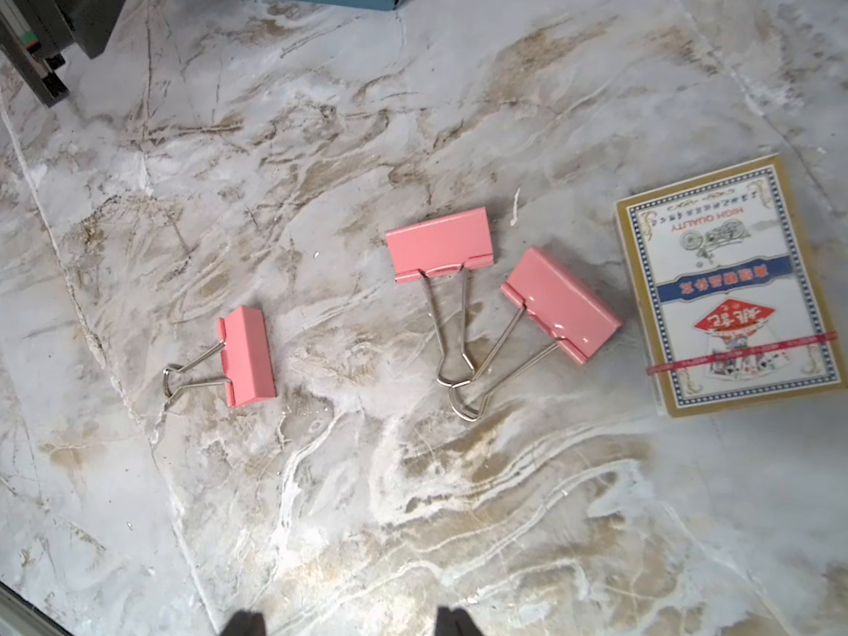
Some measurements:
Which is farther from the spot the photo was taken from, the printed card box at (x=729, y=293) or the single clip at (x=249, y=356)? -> The single clip
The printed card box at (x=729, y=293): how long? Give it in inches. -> 3.4in
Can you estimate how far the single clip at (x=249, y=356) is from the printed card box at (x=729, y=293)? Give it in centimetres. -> 22.2cm
